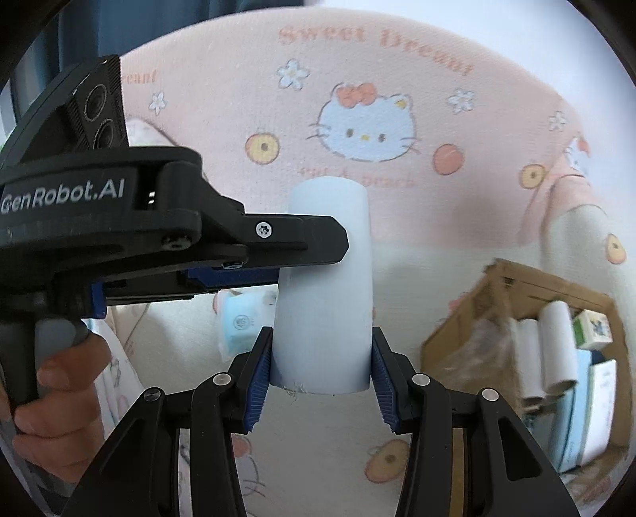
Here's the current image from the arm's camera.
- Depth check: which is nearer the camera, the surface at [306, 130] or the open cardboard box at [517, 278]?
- The open cardboard box at [517, 278]
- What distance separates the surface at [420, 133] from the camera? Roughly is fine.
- Around 35cm
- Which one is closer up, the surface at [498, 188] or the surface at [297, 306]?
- The surface at [297, 306]
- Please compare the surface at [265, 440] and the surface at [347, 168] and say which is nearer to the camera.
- The surface at [265, 440]
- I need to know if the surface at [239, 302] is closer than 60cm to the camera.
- Yep
